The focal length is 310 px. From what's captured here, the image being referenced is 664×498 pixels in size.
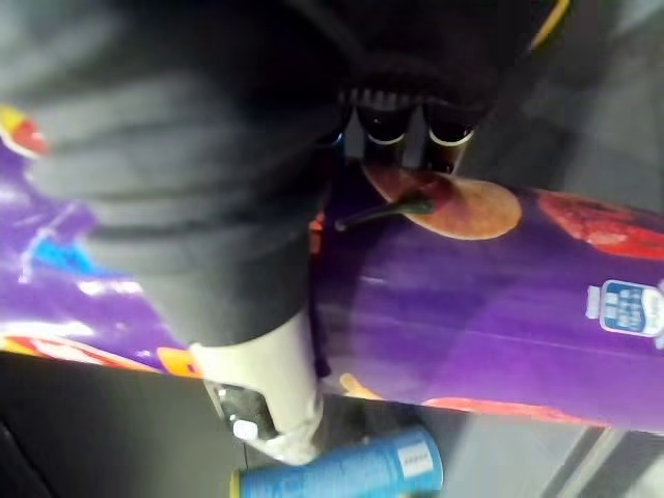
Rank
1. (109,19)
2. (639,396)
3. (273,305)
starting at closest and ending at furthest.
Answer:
(109,19) → (273,305) → (639,396)

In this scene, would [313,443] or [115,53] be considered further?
[313,443]

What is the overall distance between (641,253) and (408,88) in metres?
0.082

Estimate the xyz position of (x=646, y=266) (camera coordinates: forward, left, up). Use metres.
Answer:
(0.087, -0.091, -0.002)

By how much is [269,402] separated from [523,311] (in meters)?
0.071

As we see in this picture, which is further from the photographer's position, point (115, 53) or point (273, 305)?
point (273, 305)

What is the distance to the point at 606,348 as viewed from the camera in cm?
8.3

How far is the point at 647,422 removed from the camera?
9.1 cm

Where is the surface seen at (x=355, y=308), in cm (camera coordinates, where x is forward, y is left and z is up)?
(8.5, -0.9, -1.3)

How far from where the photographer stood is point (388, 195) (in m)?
0.092

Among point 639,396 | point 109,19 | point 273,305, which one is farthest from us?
point 639,396

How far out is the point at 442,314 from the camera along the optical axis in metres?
0.084

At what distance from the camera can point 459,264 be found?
3.37 inches

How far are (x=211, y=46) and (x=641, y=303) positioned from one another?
11.7 cm

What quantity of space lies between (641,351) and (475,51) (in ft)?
0.289

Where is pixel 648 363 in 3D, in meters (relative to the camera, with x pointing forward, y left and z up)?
(0.083, -0.088, -0.028)

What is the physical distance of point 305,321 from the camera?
0.076 metres

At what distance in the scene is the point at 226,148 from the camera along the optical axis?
0.047 m

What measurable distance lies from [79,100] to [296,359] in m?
0.063

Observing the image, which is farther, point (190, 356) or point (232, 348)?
point (190, 356)

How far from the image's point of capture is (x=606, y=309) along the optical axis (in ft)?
0.275

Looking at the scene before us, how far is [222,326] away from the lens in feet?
0.215
